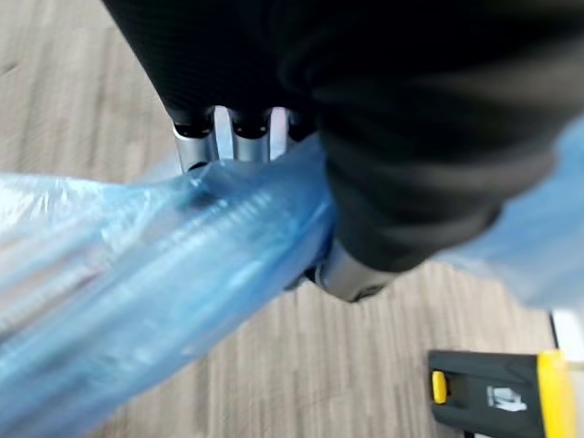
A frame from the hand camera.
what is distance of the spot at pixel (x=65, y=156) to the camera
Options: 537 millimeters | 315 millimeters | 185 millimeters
537 millimeters
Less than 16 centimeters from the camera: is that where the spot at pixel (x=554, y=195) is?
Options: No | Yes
Yes
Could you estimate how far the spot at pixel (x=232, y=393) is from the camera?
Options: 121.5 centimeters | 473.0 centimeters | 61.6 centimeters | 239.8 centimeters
61.6 centimeters
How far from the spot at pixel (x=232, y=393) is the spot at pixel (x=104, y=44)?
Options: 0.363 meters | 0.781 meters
0.781 meters
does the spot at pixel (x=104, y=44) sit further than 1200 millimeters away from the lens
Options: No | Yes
No
